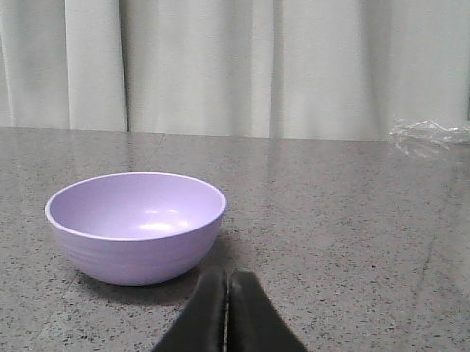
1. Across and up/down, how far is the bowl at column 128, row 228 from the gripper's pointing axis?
Left 8.2cm, then down 10.8cm
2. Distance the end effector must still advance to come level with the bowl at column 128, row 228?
Approximately 27.2cm
